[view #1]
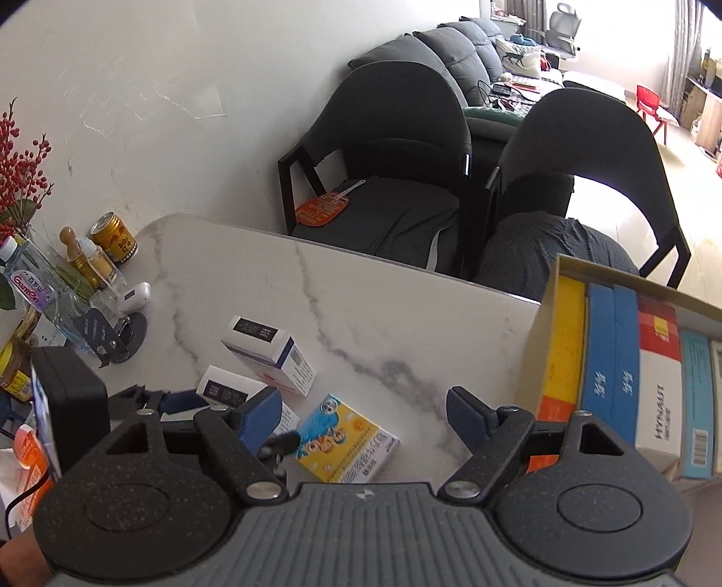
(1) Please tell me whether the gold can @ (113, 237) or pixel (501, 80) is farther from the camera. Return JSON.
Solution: {"result": "pixel (501, 80)"}
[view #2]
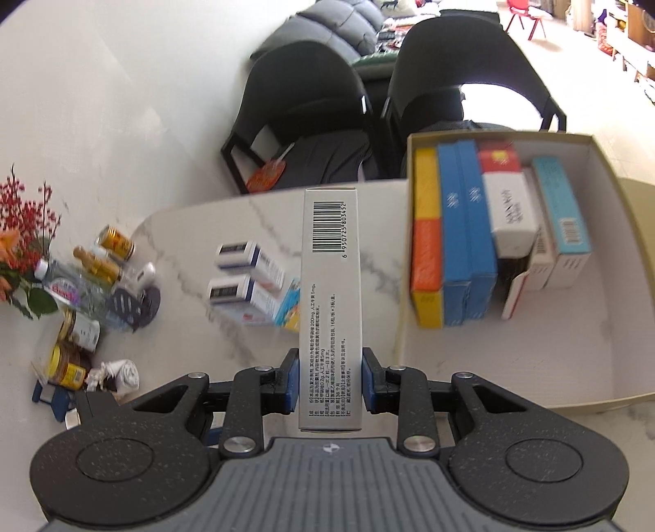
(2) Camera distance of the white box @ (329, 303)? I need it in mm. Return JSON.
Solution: {"result_mm": 130}
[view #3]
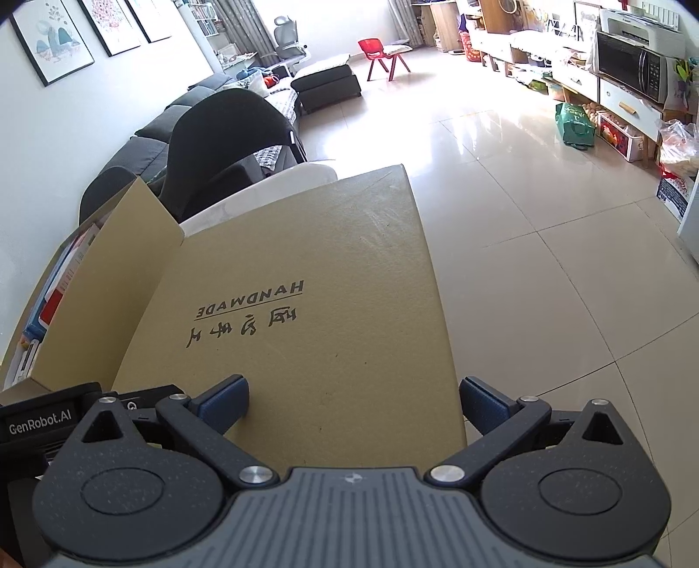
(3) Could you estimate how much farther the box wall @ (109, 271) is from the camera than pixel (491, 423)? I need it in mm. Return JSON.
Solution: {"result_mm": 178}
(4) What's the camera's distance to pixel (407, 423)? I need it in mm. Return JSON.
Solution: {"result_mm": 113}
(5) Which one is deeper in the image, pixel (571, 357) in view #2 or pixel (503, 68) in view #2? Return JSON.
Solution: {"result": "pixel (503, 68) in view #2"}
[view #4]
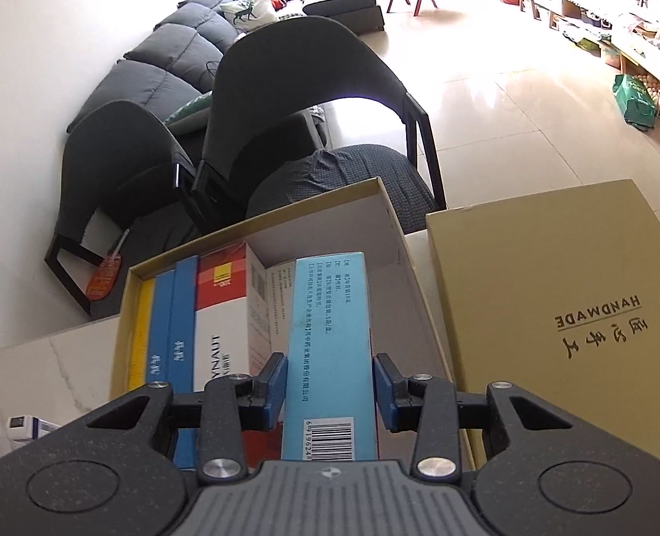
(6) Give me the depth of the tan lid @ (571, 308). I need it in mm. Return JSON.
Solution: {"result_mm": 239}
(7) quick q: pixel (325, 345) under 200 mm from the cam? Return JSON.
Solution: {"result": true}
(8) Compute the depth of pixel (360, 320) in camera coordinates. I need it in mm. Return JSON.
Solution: {"result_mm": 142}
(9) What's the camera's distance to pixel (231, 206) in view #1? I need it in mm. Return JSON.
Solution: {"result_mm": 769}
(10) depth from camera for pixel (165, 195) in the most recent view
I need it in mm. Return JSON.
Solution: {"result_mm": 1062}
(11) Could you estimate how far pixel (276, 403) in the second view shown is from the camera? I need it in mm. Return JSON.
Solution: {"result_mm": 91}
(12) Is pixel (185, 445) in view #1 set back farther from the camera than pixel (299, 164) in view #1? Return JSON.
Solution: {"result": false}
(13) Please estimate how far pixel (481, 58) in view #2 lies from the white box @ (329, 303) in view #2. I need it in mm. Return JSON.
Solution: {"result_mm": 958}
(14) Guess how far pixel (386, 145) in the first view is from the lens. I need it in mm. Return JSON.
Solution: {"result_mm": 982}
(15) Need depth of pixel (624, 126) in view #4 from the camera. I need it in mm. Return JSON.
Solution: {"result_mm": 1288}
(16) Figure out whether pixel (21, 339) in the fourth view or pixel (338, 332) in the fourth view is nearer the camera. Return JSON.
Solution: {"result": "pixel (338, 332) in the fourth view"}
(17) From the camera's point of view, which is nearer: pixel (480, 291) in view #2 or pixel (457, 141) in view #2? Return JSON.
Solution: {"result": "pixel (480, 291) in view #2"}
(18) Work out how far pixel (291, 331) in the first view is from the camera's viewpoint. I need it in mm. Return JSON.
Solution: {"result_mm": 369}
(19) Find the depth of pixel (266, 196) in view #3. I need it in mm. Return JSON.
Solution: {"result_mm": 390}
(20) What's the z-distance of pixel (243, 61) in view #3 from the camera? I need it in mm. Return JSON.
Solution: {"result_mm": 2865}
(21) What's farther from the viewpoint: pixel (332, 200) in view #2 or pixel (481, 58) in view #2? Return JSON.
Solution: {"result": "pixel (481, 58) in view #2"}
